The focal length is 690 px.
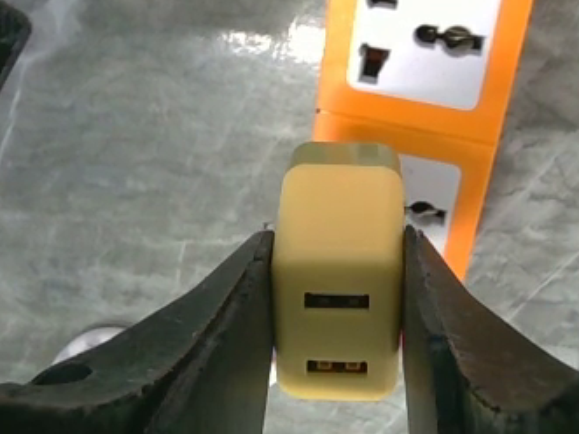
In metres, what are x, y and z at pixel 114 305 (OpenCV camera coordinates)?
(-0.067, 0.033, 0.277)

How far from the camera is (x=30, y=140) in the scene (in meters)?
0.247

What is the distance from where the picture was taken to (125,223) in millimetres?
255

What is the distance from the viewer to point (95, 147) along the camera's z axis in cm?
24.2

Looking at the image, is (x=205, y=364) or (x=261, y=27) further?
(x=261, y=27)

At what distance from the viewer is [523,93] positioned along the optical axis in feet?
0.639

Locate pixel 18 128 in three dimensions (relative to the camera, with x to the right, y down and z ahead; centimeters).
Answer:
(-9.3, -3.1, 24.6)

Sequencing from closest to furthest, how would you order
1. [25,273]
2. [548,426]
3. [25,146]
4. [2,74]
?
[548,426], [2,74], [25,146], [25,273]

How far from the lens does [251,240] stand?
0.144 m

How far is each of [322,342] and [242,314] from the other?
1.14 inches

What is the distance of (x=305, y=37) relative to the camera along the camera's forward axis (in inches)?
8.02

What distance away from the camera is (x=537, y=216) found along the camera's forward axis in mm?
213

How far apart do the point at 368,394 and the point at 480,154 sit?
0.227 ft

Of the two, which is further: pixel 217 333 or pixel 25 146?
pixel 25 146

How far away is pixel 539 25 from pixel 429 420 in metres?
0.130

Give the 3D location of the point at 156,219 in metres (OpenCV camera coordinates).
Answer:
(-0.046, 0.001, 0.251)

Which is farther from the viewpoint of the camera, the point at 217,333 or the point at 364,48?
the point at 364,48

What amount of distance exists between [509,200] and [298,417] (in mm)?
128

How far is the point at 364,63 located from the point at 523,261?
9.5 cm

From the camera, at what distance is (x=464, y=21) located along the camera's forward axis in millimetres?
160

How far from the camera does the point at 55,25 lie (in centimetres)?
22.2

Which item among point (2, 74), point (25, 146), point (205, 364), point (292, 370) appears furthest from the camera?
point (25, 146)

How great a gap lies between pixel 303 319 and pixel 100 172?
132 mm
